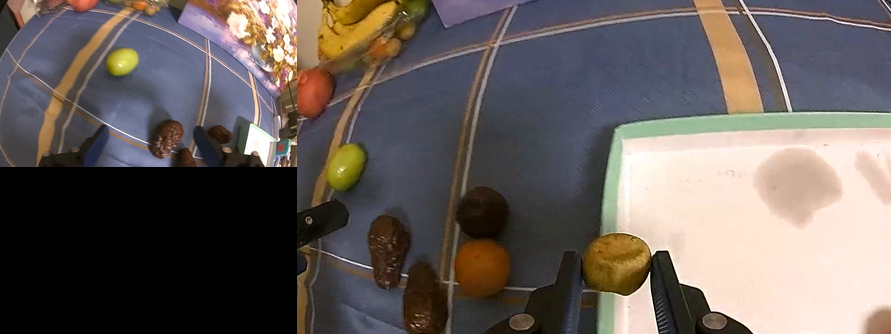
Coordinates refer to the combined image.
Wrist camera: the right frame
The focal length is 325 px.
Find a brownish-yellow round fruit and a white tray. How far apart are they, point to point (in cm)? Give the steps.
Brownish-yellow round fruit: at (615, 265), depth ≈ 10.8 cm
White tray: at (610, 185), depth ≈ 17.2 cm
Offset in the image plane ≈ 2.6 cm
Depth offset = 17.2 - 10.8 = 6.4 cm
Distance = √(offset in the image plane² + depth offset²) = √(2.6² + 6.4²) = 6.9 cm
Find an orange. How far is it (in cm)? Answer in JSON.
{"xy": [482, 267], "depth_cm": 16.9}
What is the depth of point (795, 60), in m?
0.212
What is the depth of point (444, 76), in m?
0.285
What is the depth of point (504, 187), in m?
0.216
